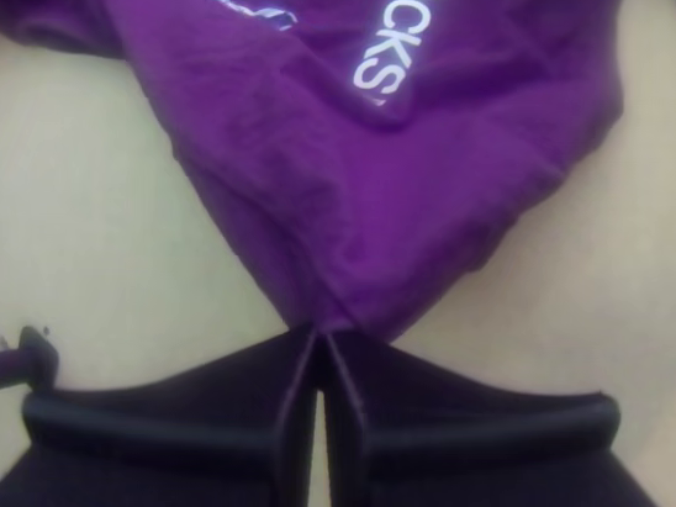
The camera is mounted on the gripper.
Of the surface at (572, 201) and the surface at (37, 15), the more distant from the viewpoint is the surface at (37, 15).
Straight-line distance, the surface at (572, 201) to the surface at (37, 15): 423 mm.
Comparing the surface at (591, 194) with the surface at (111, 56), the object at greater depth is the surface at (111, 56).
The z-distance from the camera to the surface at (532, 16) is 193 mm.
A straight line from the surface at (532, 16) to the surface at (342, 101) would be 123 mm long.
The direct distance between the surface at (453, 30) and the surface at (591, 194) works out to 117 mm.
